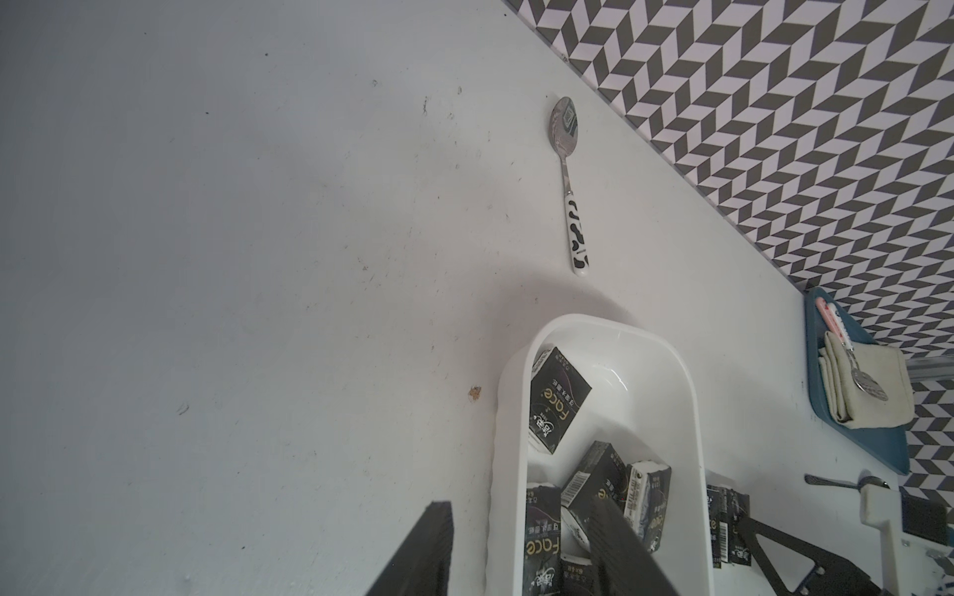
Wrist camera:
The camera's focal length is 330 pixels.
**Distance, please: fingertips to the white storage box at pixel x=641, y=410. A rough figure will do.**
26 cm

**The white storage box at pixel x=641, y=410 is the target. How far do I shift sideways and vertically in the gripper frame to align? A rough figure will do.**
right by 14 cm, down by 13 cm

